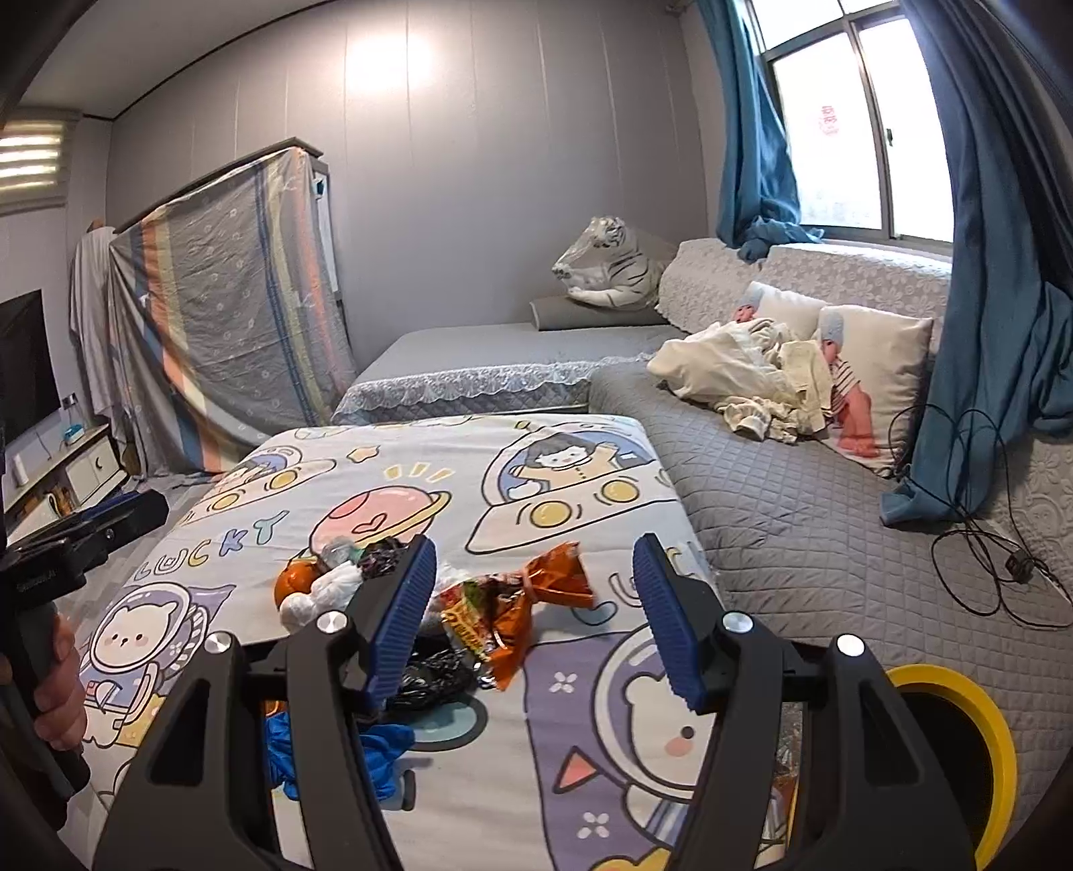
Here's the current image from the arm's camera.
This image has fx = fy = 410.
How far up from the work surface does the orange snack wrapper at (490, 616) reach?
The orange snack wrapper at (490, 616) rises 5.7 cm from the work surface.
